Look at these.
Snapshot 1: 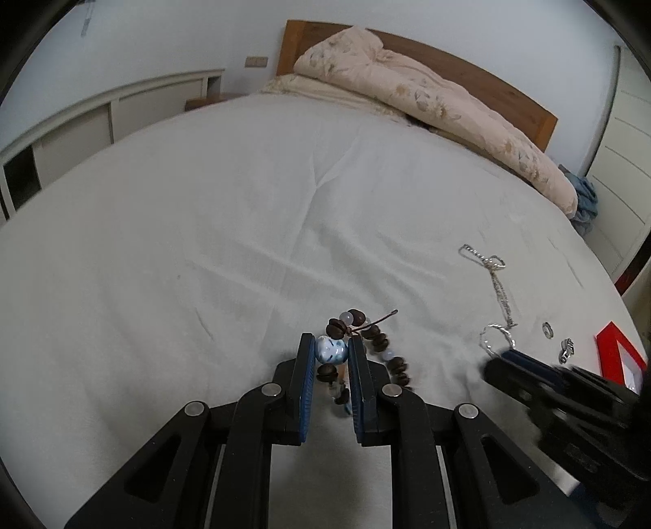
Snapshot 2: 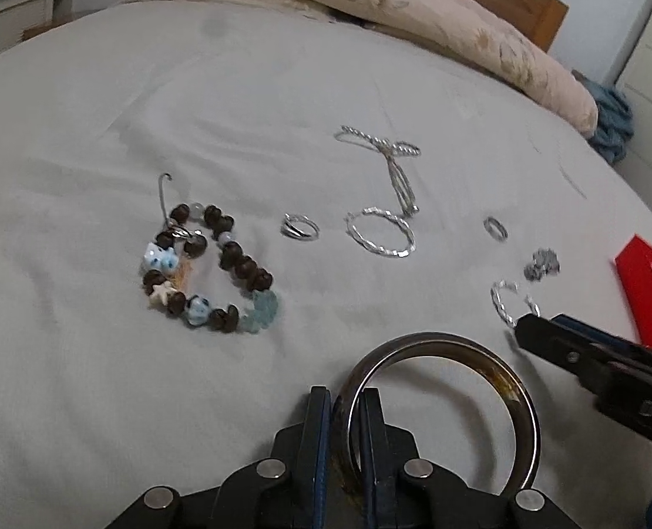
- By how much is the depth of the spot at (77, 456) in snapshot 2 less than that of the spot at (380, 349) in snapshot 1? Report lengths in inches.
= 2.5
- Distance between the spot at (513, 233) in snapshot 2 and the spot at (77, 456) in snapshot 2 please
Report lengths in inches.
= 11.8
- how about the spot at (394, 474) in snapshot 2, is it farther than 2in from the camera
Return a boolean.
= True
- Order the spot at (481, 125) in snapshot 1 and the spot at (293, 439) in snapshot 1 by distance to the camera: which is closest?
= spot at (293, 439) in snapshot 1
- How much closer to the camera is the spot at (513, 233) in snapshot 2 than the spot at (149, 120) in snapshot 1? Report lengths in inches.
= 24.3
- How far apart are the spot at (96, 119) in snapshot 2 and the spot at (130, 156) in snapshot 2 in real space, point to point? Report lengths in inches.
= 3.2
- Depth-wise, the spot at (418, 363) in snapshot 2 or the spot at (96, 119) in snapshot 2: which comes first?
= spot at (418, 363) in snapshot 2
